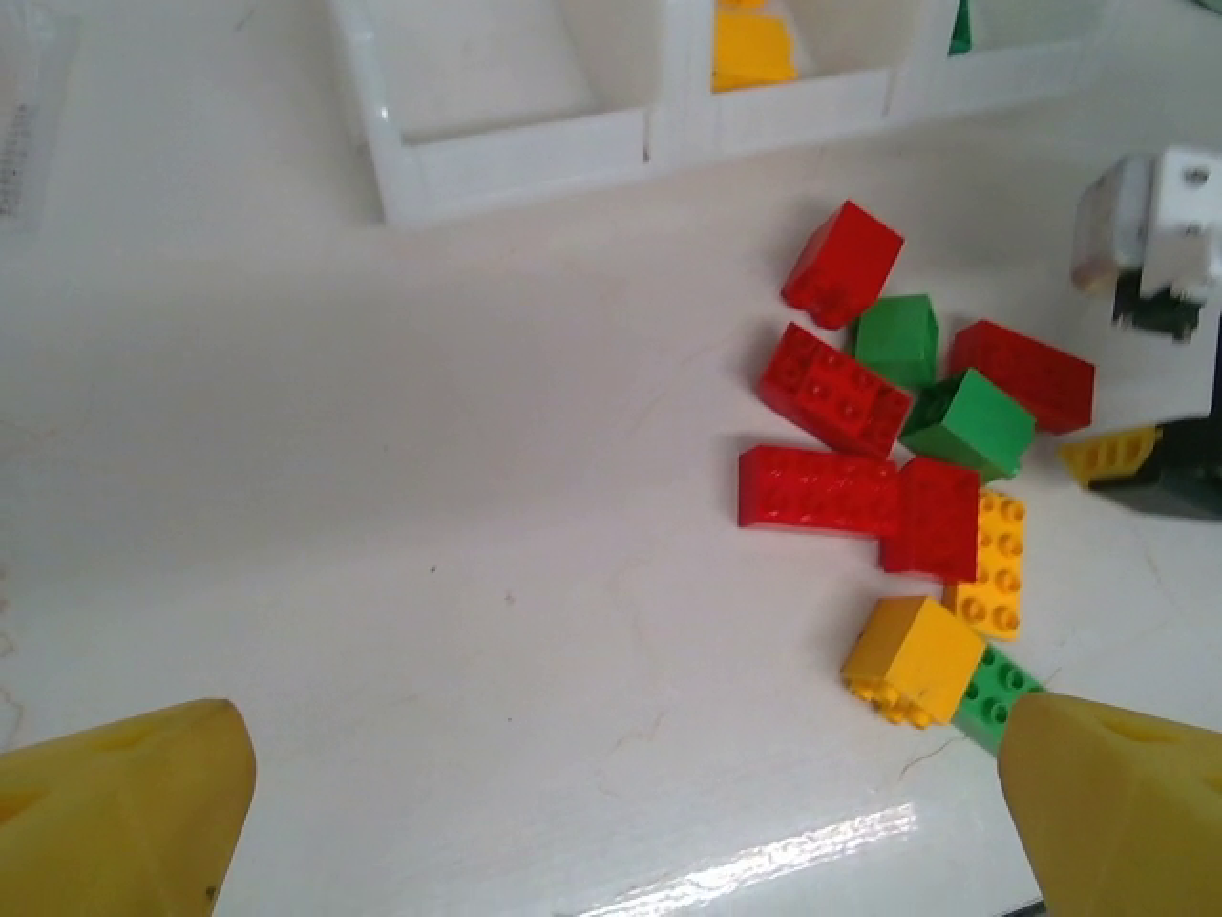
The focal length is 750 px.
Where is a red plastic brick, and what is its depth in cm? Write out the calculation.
Location: (846, 262)
Edge pixels: (812, 316), (876, 220)
Apparent span = √((876 - 812)² + (316 - 220)²) = 115 px
Actual span ≈ 4.8 cm
Depth = focal length · actual span / apparent span = 750 · 4.8 / 115 = 31.3 cm
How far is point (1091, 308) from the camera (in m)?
0.39
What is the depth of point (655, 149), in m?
0.30
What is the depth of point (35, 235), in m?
0.27
